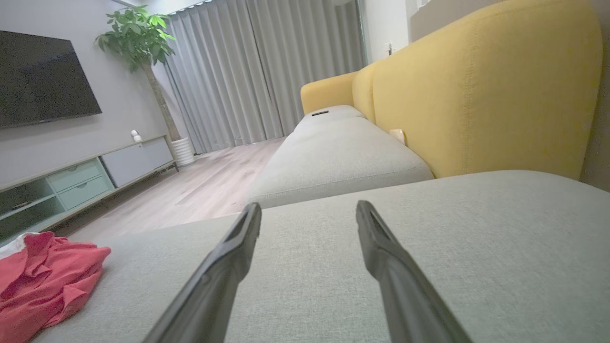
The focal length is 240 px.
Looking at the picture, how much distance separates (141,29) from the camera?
8.543 ft

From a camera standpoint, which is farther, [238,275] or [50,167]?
[50,167]

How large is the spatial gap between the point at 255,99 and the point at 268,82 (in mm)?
319

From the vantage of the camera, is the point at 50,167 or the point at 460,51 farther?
the point at 50,167

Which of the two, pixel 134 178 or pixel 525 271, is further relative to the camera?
pixel 134 178

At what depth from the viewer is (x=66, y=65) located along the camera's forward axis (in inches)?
81.44

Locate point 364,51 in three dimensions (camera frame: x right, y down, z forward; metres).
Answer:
(0.823, -1.934, 3.239)

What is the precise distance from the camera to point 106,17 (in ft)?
8.734

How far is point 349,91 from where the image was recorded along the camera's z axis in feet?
8.685

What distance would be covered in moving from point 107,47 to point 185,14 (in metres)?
1.238

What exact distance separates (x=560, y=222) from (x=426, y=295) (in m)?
0.343

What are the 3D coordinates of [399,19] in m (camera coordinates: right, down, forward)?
(0.673, -1.236, 1.658)

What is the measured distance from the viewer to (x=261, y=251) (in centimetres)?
33.5

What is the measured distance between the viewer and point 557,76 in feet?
1.466

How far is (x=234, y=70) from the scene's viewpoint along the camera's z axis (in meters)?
3.500

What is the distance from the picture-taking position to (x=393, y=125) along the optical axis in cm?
107.4

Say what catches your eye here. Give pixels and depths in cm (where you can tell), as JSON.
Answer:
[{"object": "potted plant", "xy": [138, 37], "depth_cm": 263.3}, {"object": "wall TV", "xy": [42, 81]}]

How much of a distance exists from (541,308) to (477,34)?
52.7 centimetres
